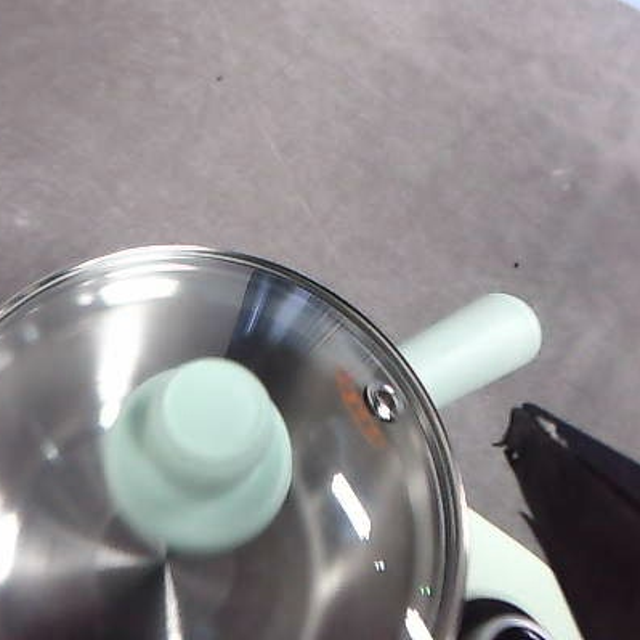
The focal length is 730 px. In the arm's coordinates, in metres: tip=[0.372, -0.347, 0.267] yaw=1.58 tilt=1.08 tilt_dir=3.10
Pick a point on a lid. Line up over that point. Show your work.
Lid: pixel (84, 363)
Going straight down, the gripper lands at: (213, 601)
Error right in the picture ≈ -0.042 m
Error up in the picture ≈ 0.063 m
Picture right, in the arm's axes = (cos(yaw), sin(yaw)) = (cos(1.58), sin(1.58)) = (-0.009, 1.000)
Picture up, in the arm's axes = (-sin(yaw), cos(yaw)) = (-1.000, -0.009)
Move = error right · picture right + error up · picture up = -0.042 · (-0.009, 1.000) + 0.063 · (-1.000, -0.009) = (-0.063, -0.043) m
New position = tip + move = (0.372, -0.347) + (-0.063, -0.043) = (0.309, -0.390) m
Length of the move = √((-0.063)² + (-0.043)²) = 0.076 m
Lined up already (within 0.02 m)? 0.076 ≥ 0.02, so no
